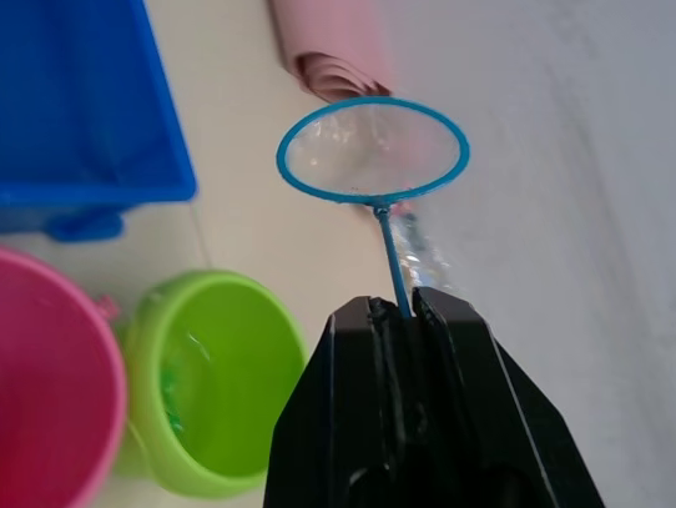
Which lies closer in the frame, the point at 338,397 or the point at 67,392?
the point at 338,397

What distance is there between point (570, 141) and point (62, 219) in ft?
1.76

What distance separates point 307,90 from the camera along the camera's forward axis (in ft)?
1.82

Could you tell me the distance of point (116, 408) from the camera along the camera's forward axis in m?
0.19

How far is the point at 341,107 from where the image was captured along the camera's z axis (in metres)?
0.19

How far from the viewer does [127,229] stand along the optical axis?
0.980 ft

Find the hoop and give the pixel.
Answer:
[372, 150]

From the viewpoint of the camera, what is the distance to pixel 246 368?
0.921 ft

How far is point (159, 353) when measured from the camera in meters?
0.20

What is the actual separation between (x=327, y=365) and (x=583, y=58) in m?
0.61

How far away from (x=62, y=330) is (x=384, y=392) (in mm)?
175

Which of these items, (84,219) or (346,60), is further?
(346,60)

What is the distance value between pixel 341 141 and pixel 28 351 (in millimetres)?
154

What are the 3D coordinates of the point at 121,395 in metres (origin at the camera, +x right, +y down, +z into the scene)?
(-0.084, 0.055, 0.190)

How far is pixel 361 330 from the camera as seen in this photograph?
0.240 feet

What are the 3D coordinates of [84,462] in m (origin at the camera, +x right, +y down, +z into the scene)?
(-0.095, 0.078, 0.183)

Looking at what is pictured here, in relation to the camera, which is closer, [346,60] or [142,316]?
[142,316]

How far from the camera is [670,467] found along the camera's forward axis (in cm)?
53.3
